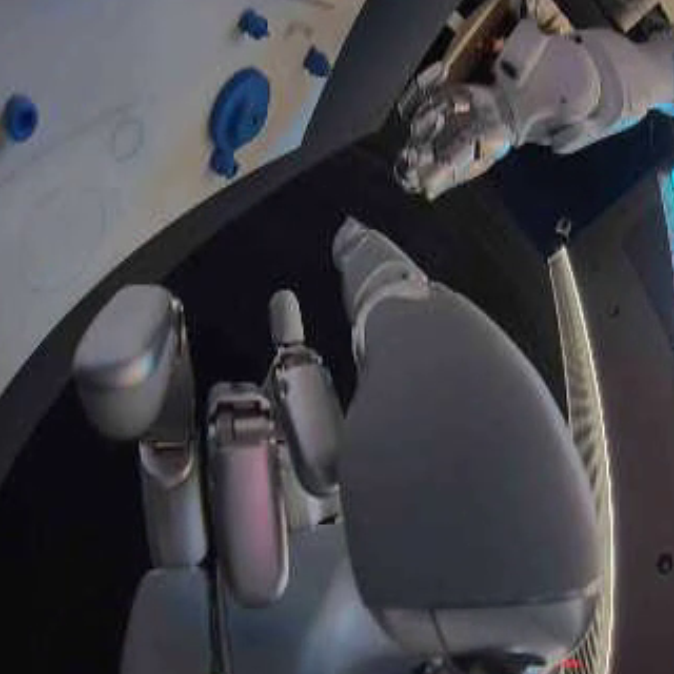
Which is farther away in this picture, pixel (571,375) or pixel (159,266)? pixel (571,375)
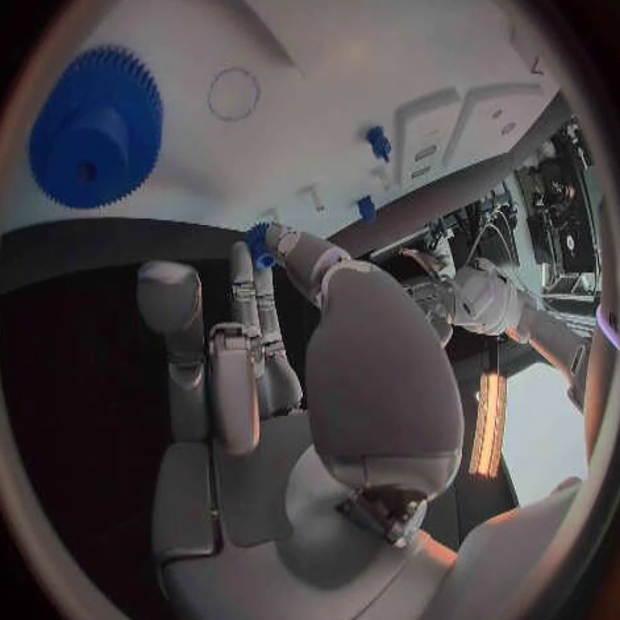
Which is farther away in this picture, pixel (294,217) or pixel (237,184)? pixel (294,217)
